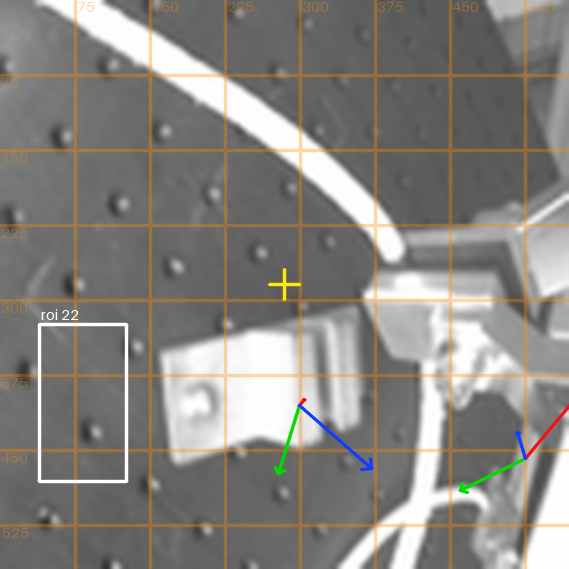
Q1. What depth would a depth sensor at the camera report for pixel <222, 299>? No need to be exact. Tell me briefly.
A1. Somewhere near 190 mm.

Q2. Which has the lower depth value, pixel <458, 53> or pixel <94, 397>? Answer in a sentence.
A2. Pixel <94, 397> is in front.

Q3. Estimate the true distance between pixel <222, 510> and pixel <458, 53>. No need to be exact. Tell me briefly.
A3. Best guess: 226 mm.

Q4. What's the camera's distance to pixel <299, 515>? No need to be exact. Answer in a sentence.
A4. The camera is 208 mm from pixel <299, 515>.

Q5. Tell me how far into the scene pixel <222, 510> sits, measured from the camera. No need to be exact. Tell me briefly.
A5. About 187 mm from the camera.

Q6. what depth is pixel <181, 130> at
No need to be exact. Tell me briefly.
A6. Somewhere near 182 mm.

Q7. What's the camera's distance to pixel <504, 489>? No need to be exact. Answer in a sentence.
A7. It's roughly 297 mm from the lens.

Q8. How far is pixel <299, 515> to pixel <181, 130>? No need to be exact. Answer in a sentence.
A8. It comes to 120 mm.

